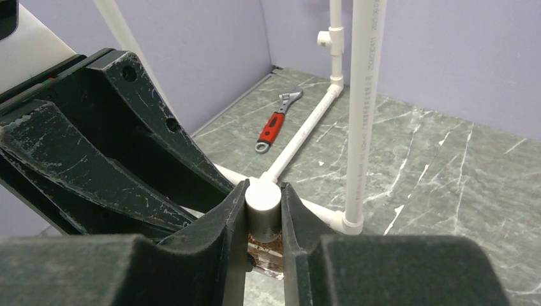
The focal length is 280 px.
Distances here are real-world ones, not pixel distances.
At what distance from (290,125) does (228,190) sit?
1.789 feet

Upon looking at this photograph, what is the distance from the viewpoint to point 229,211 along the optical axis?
100 millimetres

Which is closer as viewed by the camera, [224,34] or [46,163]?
[46,163]

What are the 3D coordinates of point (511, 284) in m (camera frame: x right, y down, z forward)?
(0.332, 0.186, 0.384)

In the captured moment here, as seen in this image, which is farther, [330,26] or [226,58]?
[226,58]

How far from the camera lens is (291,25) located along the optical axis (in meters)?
0.772

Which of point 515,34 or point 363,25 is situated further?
point 515,34

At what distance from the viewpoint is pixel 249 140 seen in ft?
2.233

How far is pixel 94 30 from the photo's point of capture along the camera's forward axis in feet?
1.699

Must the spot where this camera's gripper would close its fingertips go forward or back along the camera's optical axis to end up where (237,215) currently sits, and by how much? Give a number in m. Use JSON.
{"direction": "back", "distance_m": 0.052}

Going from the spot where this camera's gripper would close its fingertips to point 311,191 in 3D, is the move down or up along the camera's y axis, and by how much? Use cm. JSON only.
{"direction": "down", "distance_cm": 6.0}

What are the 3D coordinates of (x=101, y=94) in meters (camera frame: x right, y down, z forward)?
(-0.083, -0.027, 0.132)

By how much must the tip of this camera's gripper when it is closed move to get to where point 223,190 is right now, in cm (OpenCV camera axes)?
(-2.3, 0.3, 0.6)

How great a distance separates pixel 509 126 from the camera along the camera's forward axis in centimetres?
55.3

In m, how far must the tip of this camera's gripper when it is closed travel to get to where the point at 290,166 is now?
0.455

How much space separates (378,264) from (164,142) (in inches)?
5.22

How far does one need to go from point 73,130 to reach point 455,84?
0.665m

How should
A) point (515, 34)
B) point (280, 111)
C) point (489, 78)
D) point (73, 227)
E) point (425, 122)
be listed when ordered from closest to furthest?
point (73, 227)
point (515, 34)
point (489, 78)
point (425, 122)
point (280, 111)

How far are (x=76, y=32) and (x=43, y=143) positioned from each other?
20.83 inches

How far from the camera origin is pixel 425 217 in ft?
1.548

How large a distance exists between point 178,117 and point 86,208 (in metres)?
0.644

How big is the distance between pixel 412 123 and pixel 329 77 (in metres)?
0.273

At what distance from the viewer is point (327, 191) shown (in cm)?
54.2

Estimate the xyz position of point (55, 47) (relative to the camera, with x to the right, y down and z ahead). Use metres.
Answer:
(-0.104, -0.049, 0.130)

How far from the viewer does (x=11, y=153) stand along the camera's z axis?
0.097 meters

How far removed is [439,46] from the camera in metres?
0.548

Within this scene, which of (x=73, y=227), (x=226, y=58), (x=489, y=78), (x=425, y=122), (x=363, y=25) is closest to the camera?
(x=73, y=227)
